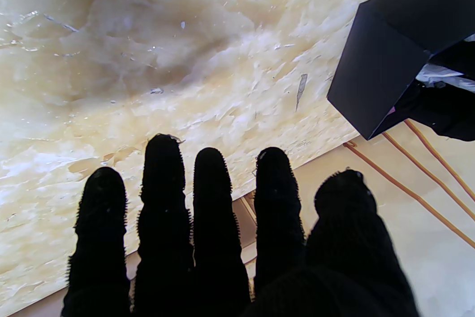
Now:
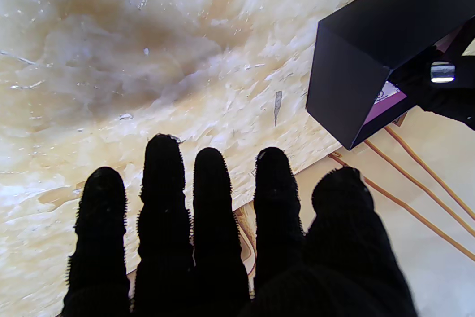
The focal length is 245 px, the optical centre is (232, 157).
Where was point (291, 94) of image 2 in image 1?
[315, 78]
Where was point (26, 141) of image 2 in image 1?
[63, 109]
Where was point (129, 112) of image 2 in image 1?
[160, 86]
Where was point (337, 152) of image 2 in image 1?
[352, 141]
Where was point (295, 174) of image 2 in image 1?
[307, 163]
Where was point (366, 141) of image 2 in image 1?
[384, 132]
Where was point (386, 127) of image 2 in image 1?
[406, 120]
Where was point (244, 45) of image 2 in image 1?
[277, 23]
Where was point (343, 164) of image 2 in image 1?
[357, 155]
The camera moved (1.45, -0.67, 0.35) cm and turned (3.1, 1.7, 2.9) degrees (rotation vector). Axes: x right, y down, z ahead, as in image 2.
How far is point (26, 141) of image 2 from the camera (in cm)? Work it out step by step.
Same point in image 1: (63, 109)
Lens distortion: small
With the camera's turn undone = (63, 109) rotated by (-3.1, -1.7, -2.9) degrees = (52, 131)
Disparity in x = 52 - 26 = 26 px
Pixels from centre = 52 - 232 = -180 px
Depth = (focal length × move right - pixels from centre × move ahead) / disparity = (245 × 1.45 - (-180) × 0.35) / 26 = (355.25 - (-63)) / 26 = 418.25 / 26 = 16.1 cm
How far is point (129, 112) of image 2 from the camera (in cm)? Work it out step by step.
Same point in image 1: (160, 86)
Lens distortion: small
With the camera's turn undone = (160, 86) rotated by (-3.1, -1.7, -2.9) degrees = (150, 103)
Disparity in x = 150 - 129 = 21 px
Pixels from centre = 150 - 232 = -82 px
Depth = (focal length × move right - pixels from centre × move ahead) / disparity = (245 × 1.45 - (-82) × 0.35) / 21 = (355.25 - (-28.7)) / 21 = 383.95 / 21 = 18.3 cm
